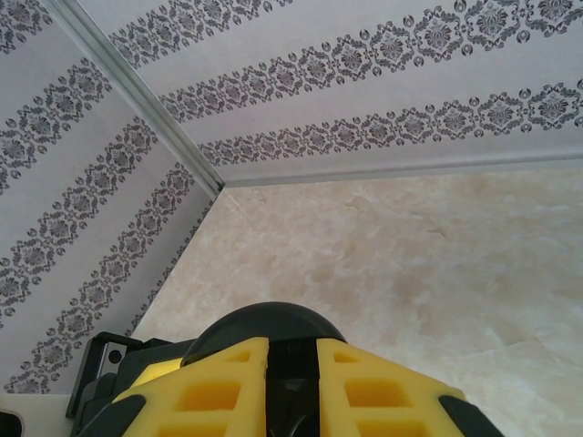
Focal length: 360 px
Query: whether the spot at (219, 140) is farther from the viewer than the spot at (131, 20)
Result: Yes.
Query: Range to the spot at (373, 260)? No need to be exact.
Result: 53 centimeters.
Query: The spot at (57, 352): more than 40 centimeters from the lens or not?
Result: Yes.
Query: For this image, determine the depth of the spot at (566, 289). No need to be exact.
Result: 38 centimeters.
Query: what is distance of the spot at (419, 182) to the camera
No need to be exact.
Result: 58 centimeters.
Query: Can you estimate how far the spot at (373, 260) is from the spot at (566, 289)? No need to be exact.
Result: 23 centimeters.
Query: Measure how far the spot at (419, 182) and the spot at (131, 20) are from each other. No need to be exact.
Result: 56 centimeters.
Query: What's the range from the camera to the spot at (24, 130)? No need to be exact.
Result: 59 centimeters.
